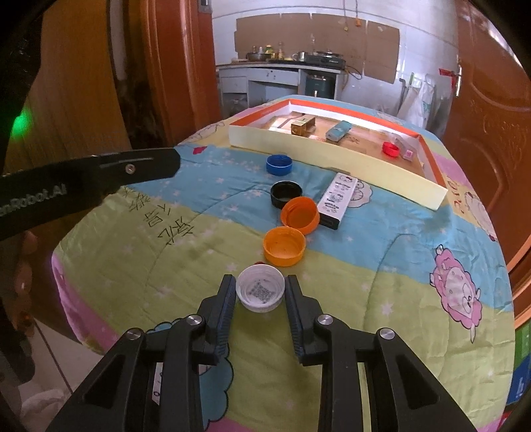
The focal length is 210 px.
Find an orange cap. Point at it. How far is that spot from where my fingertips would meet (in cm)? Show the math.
Where the fingertips would meet: pixel (263, 284), depth ≈ 12.9 cm
Orange cap: pixel (301, 215), depth ≈ 16.2 cm
Forward = object depth − fingertip depth = 16.2 − 12.9 = 3.3 cm
Right of the fingertips ≈ 3.1 cm
Down from the fingertips ≈ -4.6 cm
Distance = √(forward² + right² + down²) = √(3.3² + 3.1² + (-4.6)²) = 6.5 cm
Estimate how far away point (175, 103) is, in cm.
27.5
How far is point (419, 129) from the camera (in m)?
0.451
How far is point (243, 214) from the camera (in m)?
0.182
